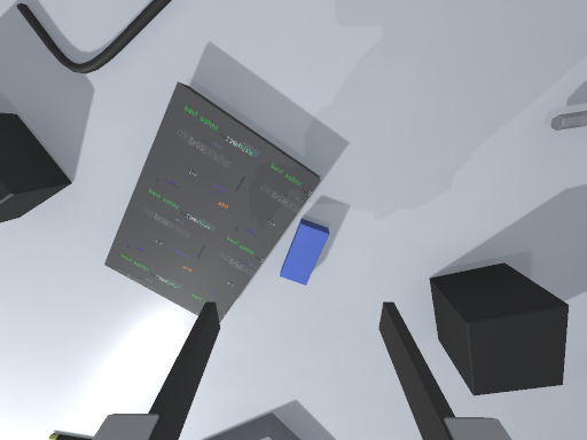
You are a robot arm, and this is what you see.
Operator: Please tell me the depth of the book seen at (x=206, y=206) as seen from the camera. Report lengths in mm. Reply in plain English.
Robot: Its depth is about 182 mm.
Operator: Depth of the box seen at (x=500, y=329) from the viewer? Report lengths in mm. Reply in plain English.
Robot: Roughly 156 mm from the viewpoint.
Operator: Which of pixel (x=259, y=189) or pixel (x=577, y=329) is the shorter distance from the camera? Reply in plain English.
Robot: It's pixel (x=259, y=189).
